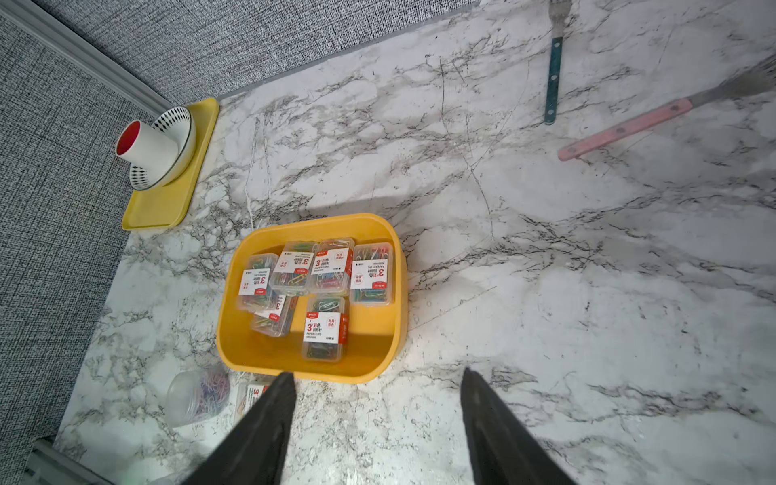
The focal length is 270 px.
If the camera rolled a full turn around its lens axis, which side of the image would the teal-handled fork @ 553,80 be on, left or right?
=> Right
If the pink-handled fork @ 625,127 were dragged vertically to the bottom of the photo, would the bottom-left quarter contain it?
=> No
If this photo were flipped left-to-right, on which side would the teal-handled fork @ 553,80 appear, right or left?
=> Left
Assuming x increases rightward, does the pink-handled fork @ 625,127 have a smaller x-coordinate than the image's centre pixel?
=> No
